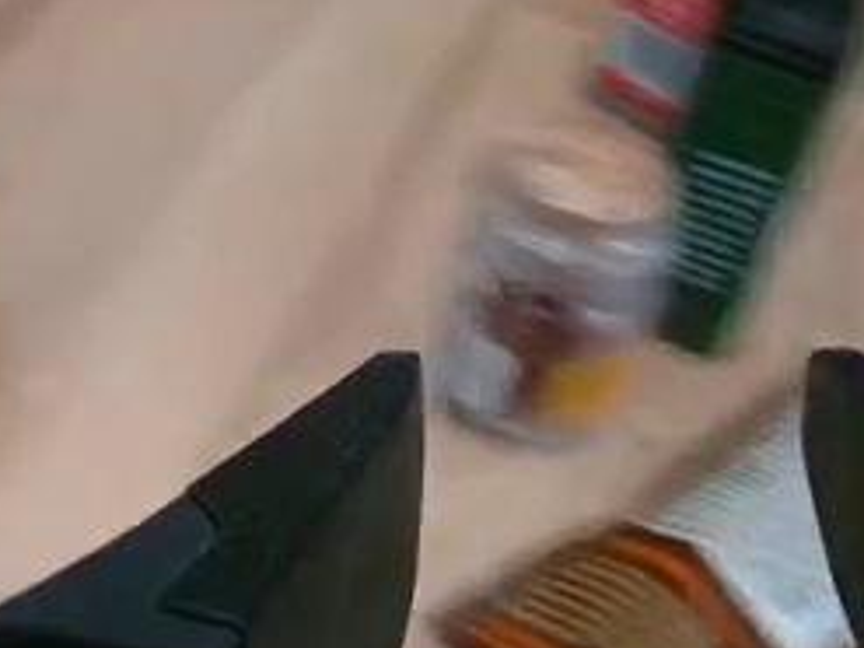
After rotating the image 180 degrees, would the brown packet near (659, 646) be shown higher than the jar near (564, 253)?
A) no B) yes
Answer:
B
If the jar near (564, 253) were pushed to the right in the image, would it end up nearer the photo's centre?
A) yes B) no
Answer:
B
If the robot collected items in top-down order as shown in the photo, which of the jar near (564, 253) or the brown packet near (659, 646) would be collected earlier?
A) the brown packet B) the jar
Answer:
B
